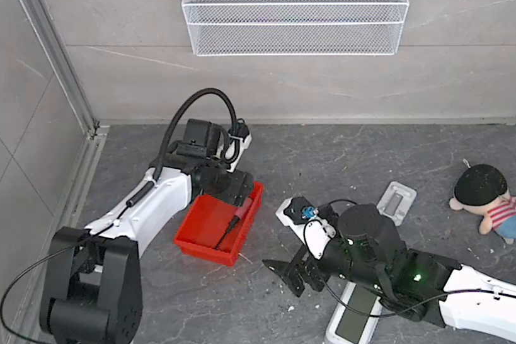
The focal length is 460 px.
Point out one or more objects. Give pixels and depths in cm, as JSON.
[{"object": "white wire mesh basket", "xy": [220, 21], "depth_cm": 95.9}, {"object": "plush doll black hat", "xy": [480, 183], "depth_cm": 100.0}]
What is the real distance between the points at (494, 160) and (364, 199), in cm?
36.8
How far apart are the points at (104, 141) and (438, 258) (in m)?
0.94
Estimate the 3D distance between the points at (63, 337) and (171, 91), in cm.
78.4
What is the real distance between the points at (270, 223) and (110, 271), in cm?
56.4
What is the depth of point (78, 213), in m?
1.06
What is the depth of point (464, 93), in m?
1.22
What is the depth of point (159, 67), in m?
1.13
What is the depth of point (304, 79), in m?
1.16
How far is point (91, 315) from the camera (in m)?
0.50
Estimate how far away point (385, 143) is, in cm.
119.6
